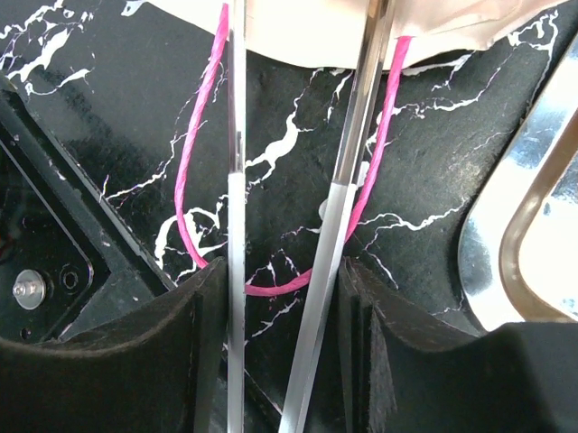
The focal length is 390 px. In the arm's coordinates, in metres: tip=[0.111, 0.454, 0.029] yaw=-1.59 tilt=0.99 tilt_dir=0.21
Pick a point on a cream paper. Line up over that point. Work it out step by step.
Cream paper: pixel (302, 32)
Going straight down, the gripper lands at: (293, 264)
Offset right in the image ~ 0.010 m
Offset up in the image ~ 0.087 m
Image right, in the arm's axes = (cos(yaw), sin(yaw)) = (cos(-1.59), sin(-1.59)) = (-0.019, -1.000)
Image up, in the arm's axes = (-sin(yaw), cos(yaw)) = (1.000, -0.019)
Move = offset right * image right + offset up * image up = 0.010 * (-0.019, -1.000) + 0.087 * (1.000, -0.019) = (0.087, -0.012) m
Target = tip + move = (0.111, 0.454) + (0.087, -0.012) = (0.198, 0.442) m
Length of the move = sqrt(0.087**2 + (-0.012)**2) = 0.088 m
Lined up to begin with (within 0.02 m)? 0.088 >= 0.02, so no
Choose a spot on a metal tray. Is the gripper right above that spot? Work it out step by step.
Metal tray: pixel (573, 244)
Going straight down, the gripper lands at: (293, 264)
Offset right in the image ~ 0.100 m
Offset up in the image ~ 0.007 m
Image right, in the arm's axes = (cos(yaw), sin(yaw)) = (cos(-1.59), sin(-1.59)) = (-0.019, -1.000)
Image up, in the arm's axes = (-sin(yaw), cos(yaw)) = (1.000, -0.019)
Move = offset right * image right + offset up * image up = 0.100 * (-0.019, -1.000) + 0.007 * (1.000, -0.019) = (0.005, -0.100) m
Target = tip + move = (0.111, 0.454) + (0.005, -0.100) = (0.116, 0.354) m
Length of the move = sqrt(0.005**2 + (-0.100)**2) = 0.100 m
Lined up (within 0.02 m)? 0.100 >= 0.02, so no
